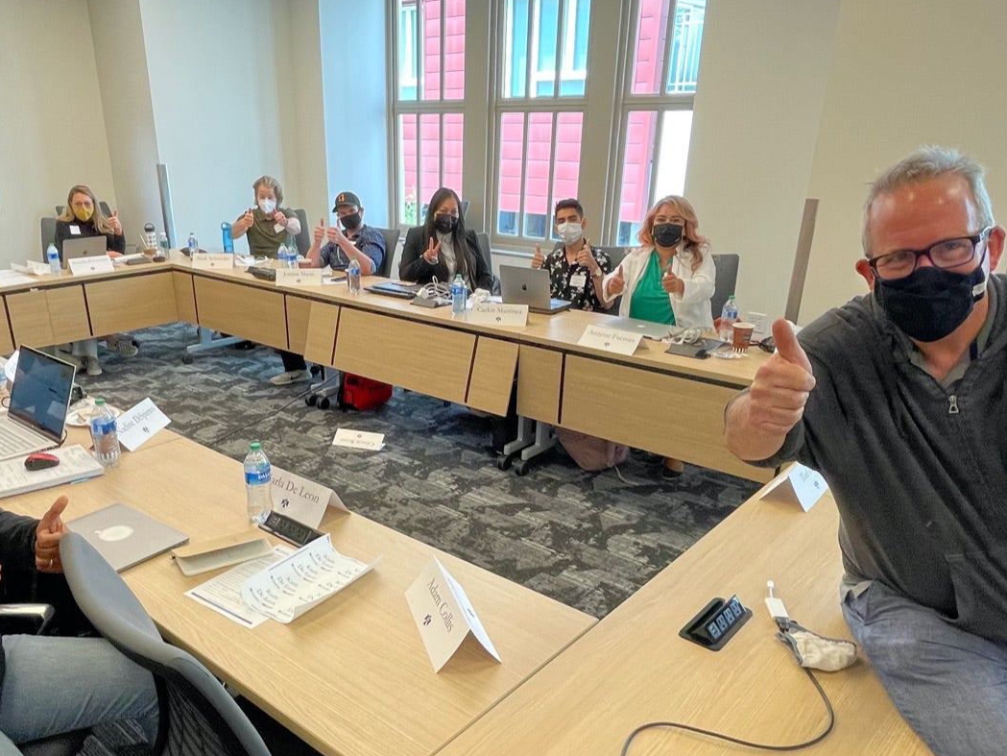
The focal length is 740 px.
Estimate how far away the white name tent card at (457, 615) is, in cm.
148.4
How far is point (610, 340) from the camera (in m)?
3.504
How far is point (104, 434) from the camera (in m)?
2.289
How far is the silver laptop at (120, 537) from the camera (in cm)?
190.3
